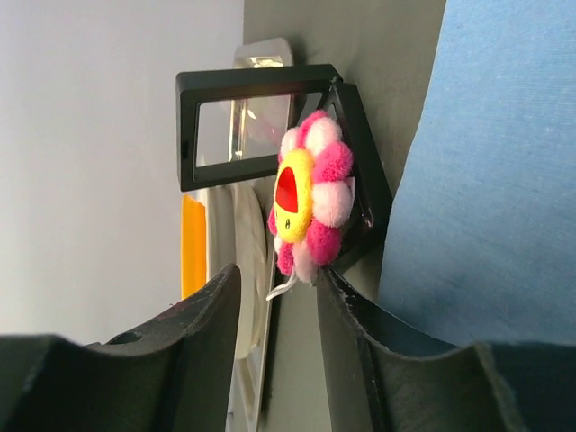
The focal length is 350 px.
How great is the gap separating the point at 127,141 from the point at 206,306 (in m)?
0.442

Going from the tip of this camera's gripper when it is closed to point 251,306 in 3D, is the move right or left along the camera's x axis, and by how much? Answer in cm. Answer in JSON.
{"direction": "left", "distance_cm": 2.5}

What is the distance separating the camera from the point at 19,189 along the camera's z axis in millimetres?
449

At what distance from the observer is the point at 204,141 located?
496 millimetres

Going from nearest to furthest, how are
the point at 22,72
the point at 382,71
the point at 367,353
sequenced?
the point at 367,353, the point at 382,71, the point at 22,72

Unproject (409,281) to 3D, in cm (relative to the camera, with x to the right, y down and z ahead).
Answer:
(3.9, 2.0, 11.2)

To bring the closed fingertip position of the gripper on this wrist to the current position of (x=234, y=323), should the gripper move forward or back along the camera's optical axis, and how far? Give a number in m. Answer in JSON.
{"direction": "back", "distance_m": 0.027}

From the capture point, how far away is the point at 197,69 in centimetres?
47.1

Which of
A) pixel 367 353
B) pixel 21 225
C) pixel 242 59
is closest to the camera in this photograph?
pixel 367 353

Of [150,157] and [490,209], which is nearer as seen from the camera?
[490,209]

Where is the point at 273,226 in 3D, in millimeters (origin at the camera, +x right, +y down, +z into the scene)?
(-7, 3, 169)

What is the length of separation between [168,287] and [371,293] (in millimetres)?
456

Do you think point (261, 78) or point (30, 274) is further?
point (30, 274)

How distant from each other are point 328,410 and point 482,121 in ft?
0.514

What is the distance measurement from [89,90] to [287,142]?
0.406 metres

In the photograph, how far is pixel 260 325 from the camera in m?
0.291

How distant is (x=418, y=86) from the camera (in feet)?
0.358

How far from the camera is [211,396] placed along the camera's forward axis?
85 millimetres

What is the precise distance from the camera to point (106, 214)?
48.5 cm

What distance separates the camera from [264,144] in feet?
0.961

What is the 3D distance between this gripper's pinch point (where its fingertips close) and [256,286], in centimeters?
13.7

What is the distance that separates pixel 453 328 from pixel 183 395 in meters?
0.070

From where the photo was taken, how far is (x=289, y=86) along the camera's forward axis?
14.6 cm

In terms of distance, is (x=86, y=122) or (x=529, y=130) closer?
(x=529, y=130)

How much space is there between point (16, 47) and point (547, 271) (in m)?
0.549

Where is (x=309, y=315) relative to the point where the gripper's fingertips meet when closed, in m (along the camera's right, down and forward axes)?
(0.016, 0.035, 0.055)

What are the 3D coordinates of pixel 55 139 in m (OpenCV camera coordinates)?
(-0.298, -0.101, 0.446)
